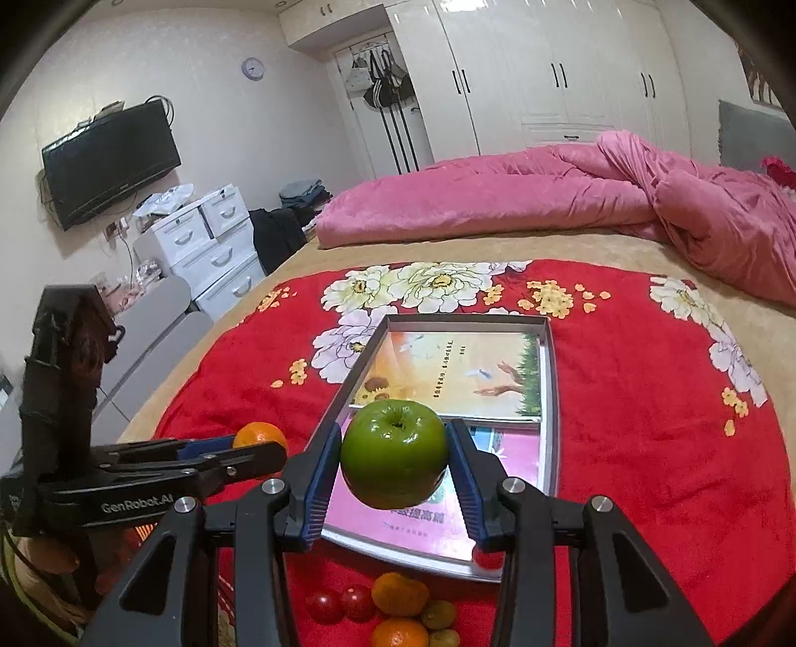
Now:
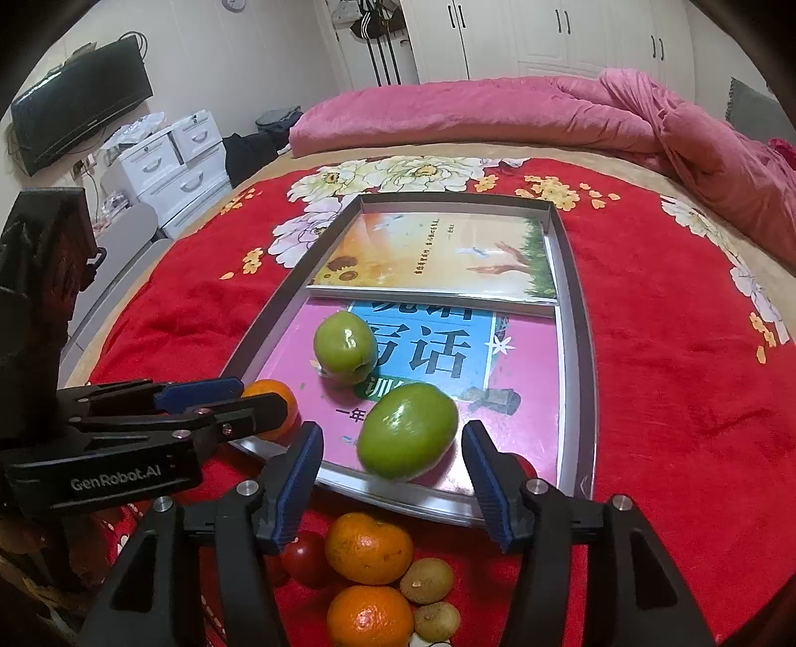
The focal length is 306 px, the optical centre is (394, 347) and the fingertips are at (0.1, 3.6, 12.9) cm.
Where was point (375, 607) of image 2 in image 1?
[403, 630]
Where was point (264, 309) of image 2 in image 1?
[319, 427]
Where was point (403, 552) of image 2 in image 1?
[422, 594]
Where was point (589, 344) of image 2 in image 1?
[562, 450]
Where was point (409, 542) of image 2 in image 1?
[426, 589]
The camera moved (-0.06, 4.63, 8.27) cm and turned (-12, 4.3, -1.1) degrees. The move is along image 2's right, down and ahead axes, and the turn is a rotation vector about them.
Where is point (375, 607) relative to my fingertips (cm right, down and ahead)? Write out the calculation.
In image 1: (403, 630)
Lens distortion: too large to triangulate
Depth ≈ 9.9 cm
Right of the camera ≈ -0.9 cm
Down from the camera ≈ 11.6 cm
Offset = (right, down, depth) - fingertips = (-0.9, 11.6, 9.9) - (0.1, 3.6, 12.9) = (-1.0, 8.0, -3.0) cm
Between the fingers? no
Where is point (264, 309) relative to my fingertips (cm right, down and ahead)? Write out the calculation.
In image 1: (319, 427)
Lens distortion: too large to triangulate
Depth ≈ 22.2 cm
Right of the camera ≈ -10.2 cm
Down from the camera ≈ -3.0 cm
Offset = (right, down, depth) - fingertips = (-10.2, -3.0, 22.2) - (0.1, 3.6, 12.9) = (-10.3, -6.6, 9.3) cm
Between the fingers? no
